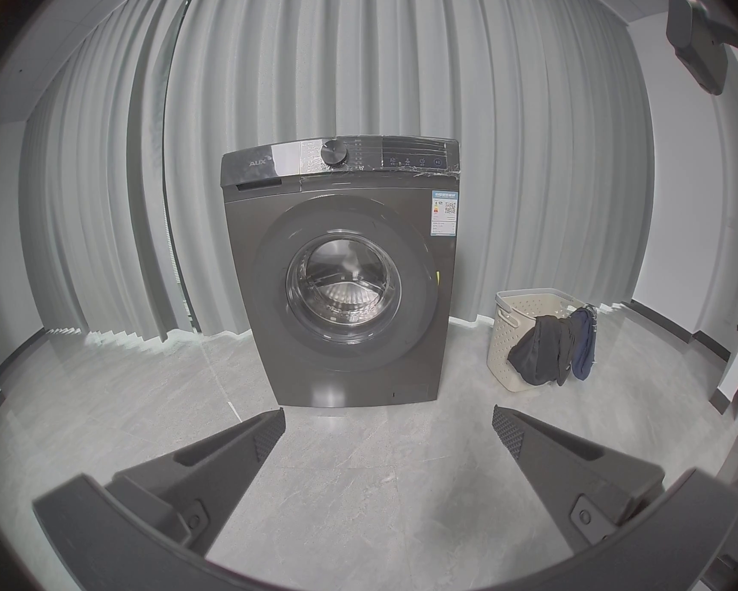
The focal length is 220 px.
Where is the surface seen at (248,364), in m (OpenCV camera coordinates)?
(-0.603, 0.340, 1.008)

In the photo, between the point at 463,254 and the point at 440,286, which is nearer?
the point at 440,286

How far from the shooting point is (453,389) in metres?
0.81

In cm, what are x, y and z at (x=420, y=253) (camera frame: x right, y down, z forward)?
(11.8, -9.8, 50.5)

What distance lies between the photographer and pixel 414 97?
32.57 inches

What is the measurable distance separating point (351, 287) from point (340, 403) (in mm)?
422

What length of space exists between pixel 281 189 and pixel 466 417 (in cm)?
89.6

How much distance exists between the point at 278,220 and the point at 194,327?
3.987 ft

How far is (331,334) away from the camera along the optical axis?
2.111 feet

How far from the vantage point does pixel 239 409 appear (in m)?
0.75

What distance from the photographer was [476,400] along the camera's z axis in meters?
0.74

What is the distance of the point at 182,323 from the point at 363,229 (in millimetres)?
1425

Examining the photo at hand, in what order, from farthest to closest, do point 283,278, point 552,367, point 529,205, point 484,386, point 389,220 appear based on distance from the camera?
point 529,205 > point 484,386 > point 552,367 > point 283,278 > point 389,220

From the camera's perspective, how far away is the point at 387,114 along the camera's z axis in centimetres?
86.4

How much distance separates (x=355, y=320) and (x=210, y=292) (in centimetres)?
103.8

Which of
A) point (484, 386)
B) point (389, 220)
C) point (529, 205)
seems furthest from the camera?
point (529, 205)

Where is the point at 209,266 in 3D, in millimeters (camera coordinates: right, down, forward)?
(-898, -163, 1104)

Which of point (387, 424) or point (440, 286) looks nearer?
point (440, 286)

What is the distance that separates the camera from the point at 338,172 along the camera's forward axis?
461 millimetres

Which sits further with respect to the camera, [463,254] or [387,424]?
[463,254]

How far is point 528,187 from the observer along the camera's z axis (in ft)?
3.32

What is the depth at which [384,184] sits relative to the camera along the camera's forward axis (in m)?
0.48

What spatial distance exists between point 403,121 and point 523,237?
918mm
